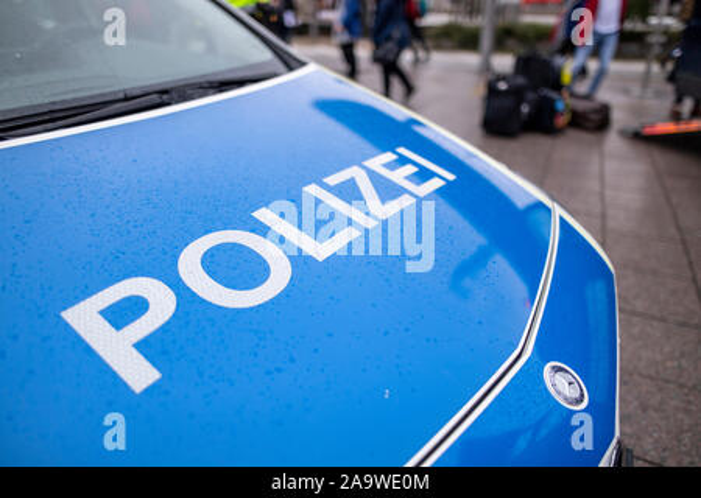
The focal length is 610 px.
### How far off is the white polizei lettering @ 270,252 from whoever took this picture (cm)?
106.2

